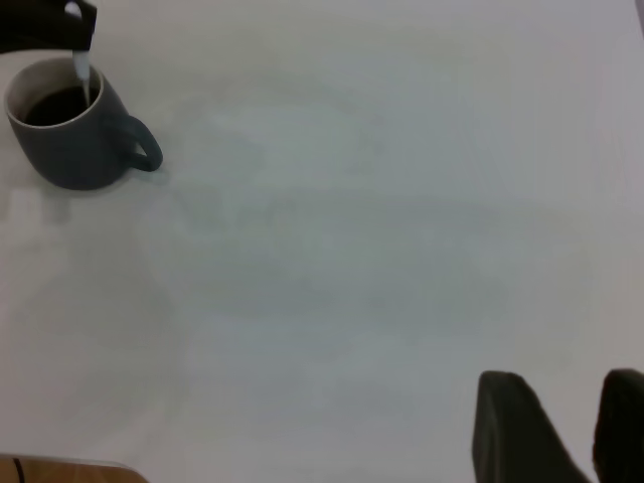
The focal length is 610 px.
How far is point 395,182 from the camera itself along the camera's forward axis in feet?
1.91

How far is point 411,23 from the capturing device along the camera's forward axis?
0.69 m

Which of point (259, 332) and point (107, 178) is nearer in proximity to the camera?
point (259, 332)

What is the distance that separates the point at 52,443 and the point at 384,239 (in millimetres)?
313

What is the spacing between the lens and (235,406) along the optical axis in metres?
0.47

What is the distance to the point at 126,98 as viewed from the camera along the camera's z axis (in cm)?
63.4

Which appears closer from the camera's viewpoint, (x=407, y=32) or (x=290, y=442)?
(x=290, y=442)

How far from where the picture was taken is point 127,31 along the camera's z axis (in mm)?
683

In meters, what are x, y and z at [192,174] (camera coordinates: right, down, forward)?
(-0.118, -0.069, 0.586)

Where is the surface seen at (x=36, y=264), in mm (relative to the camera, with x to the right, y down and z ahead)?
(-244, 15, 538)

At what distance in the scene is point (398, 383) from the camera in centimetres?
48.3

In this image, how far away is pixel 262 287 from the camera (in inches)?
20.70

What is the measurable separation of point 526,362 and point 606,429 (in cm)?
38.8

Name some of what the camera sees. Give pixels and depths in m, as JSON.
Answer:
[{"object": "cup", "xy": [69, 151], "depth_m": 0.524}]

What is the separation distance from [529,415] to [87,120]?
1.574 feet

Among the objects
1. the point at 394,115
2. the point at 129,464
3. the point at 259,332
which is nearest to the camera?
the point at 129,464

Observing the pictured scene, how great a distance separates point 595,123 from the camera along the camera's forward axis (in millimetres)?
616

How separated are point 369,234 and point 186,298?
17.1 centimetres
